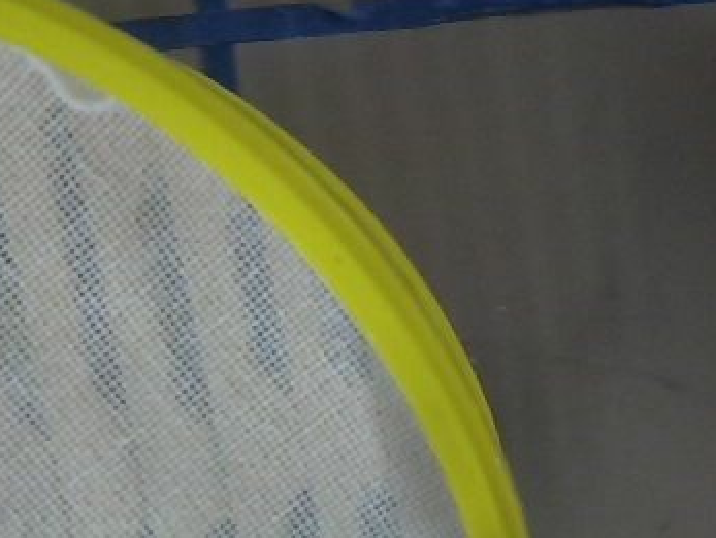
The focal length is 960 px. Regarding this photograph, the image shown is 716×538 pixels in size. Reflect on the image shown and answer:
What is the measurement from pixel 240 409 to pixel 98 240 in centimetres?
3.6

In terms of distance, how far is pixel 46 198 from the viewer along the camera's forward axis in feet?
0.520

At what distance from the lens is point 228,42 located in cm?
29.3

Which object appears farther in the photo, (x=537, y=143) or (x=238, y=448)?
(x=537, y=143)

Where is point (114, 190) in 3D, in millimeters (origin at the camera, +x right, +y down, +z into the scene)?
(-38, -12, 156)

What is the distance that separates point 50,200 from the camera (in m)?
0.159

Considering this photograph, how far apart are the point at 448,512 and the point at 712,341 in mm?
179

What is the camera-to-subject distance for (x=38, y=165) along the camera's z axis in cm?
15.7

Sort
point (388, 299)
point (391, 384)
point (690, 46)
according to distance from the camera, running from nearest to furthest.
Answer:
point (388, 299), point (391, 384), point (690, 46)

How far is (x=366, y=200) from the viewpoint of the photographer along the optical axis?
29.7cm

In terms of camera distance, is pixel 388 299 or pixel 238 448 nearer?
pixel 388 299

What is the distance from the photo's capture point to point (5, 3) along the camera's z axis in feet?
0.409

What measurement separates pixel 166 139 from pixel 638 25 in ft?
0.621

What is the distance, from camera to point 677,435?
30.3cm

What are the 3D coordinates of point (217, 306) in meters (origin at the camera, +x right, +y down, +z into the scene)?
(-0.023, 0.006, 0.158)

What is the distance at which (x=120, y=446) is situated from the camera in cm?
16.7

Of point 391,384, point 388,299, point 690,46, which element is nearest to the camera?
point 388,299

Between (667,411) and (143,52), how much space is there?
0.754 ft

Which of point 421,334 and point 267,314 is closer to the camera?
point 421,334

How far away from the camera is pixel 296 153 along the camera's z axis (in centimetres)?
12.9

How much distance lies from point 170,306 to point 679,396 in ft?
0.651

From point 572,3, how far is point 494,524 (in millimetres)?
207

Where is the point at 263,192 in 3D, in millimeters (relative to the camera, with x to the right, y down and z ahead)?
(-12, -10, 123)
